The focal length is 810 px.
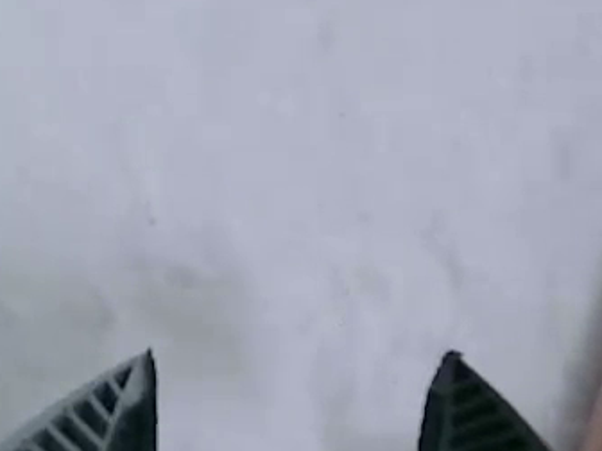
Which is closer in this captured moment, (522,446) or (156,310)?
(522,446)

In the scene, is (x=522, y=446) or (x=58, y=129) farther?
(x=58, y=129)

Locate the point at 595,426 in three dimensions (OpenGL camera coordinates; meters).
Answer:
(0.054, -0.037, -0.161)

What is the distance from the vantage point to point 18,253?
0.497 feet

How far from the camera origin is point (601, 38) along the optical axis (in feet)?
0.570

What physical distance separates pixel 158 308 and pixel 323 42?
0.063 meters

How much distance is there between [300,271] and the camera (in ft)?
0.522

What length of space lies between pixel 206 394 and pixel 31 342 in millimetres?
35

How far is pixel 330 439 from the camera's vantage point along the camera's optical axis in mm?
156

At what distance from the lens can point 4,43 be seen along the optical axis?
156mm

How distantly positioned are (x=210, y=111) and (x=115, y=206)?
0.088ft

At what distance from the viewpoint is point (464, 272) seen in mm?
164

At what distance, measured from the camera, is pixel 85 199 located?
15.5 centimetres

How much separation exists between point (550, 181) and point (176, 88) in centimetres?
7.6

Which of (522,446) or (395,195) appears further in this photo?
(395,195)

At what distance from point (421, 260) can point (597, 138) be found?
0.140ft

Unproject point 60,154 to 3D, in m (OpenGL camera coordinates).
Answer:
(-0.047, 0.014, -0.155)

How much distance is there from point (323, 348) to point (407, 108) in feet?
0.165

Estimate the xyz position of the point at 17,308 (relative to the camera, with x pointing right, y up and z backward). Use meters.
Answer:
(-0.054, -0.016, -0.150)

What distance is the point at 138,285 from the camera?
15.4cm

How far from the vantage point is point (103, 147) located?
15.7 cm
